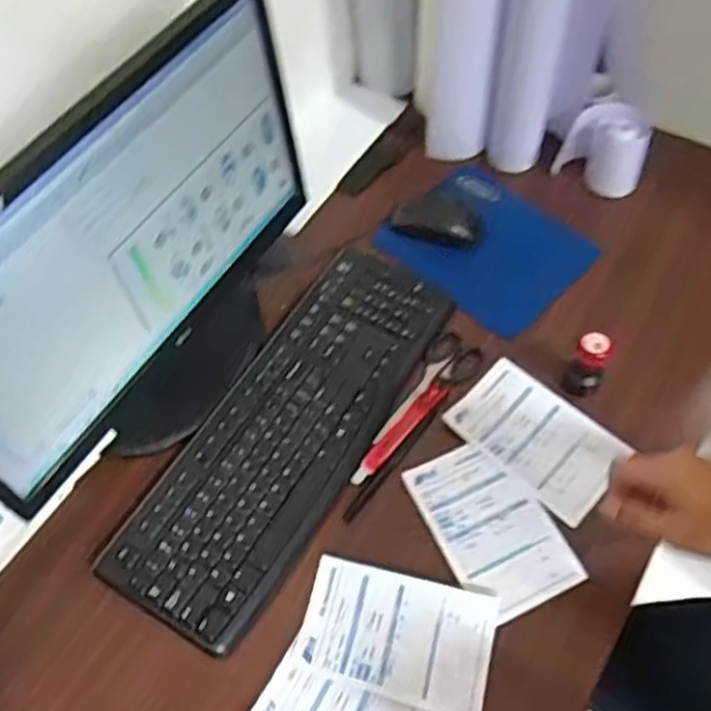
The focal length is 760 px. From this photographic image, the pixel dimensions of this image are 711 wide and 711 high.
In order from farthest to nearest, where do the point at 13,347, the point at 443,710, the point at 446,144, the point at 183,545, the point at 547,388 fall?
the point at 446,144 > the point at 547,388 > the point at 183,545 > the point at 443,710 > the point at 13,347

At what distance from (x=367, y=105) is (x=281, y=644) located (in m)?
0.697

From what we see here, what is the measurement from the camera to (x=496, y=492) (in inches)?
29.02

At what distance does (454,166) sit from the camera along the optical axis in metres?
0.986

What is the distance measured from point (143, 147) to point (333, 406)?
0.312 meters

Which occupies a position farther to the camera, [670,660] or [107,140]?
[670,660]

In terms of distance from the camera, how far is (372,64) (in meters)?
1.020

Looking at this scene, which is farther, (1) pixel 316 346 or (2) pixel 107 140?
(1) pixel 316 346

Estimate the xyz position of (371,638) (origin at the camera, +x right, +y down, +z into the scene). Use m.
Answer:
(0.014, 0.248, 0.666)

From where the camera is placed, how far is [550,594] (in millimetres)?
687

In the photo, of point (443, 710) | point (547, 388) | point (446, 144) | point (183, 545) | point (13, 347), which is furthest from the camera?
point (446, 144)

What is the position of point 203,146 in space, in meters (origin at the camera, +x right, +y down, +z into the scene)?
(-0.133, -0.183, 0.666)

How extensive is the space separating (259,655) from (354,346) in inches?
12.61

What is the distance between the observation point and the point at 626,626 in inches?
30.56

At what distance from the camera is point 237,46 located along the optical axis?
645 mm

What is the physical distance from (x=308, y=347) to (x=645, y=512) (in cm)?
38.2

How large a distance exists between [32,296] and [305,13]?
1.890ft

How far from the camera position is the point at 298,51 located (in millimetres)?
990

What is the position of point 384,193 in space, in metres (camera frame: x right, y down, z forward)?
(0.039, -0.212, 0.994)

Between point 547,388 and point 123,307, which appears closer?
point 123,307

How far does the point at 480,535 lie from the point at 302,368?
249 mm

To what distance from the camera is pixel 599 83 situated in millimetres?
1048

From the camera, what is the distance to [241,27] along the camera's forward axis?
25.06 inches
